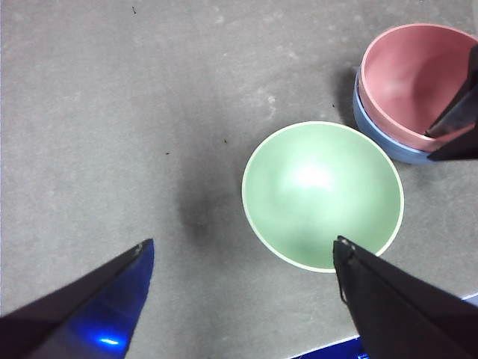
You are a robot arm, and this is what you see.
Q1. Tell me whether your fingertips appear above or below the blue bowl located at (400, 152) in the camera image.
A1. below

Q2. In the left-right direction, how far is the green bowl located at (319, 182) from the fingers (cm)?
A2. 8.6 right

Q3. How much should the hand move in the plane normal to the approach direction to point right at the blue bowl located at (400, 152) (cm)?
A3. 16.0 right; 2.5 down

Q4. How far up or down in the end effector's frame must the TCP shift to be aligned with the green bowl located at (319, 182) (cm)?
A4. 6.8 down

